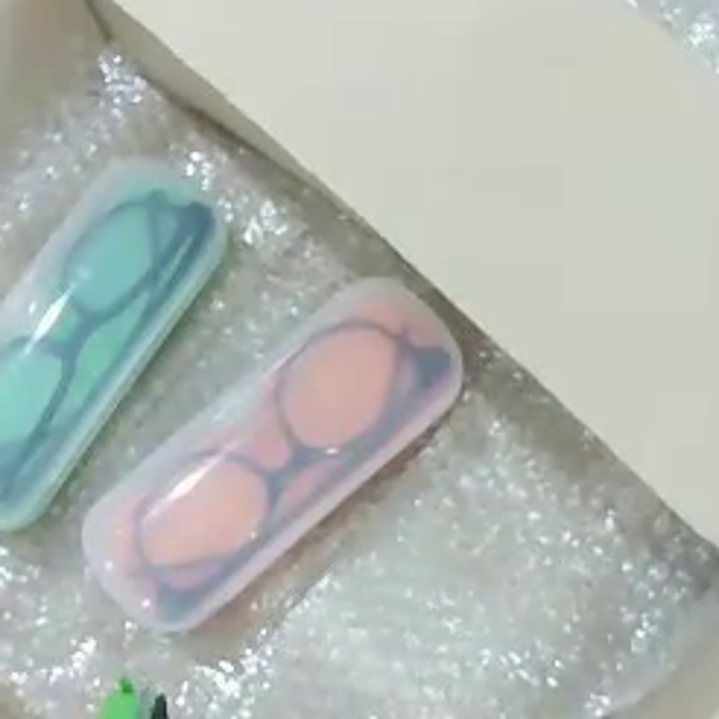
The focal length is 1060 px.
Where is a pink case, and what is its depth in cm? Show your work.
Pixel: (229, 495)
Opposite edges: (111, 595), (437, 315)
Size in the image = sqrt((437 - 111)^2 + (595 - 315)^2) = 430 px
True size: about 17.4 cm
Distance = focal length * true size / size in the image = 1060 * 17.4 / 430 = 42.9 cm
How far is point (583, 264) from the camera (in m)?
0.35
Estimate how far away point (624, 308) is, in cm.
34.4
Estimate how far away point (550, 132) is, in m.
0.35
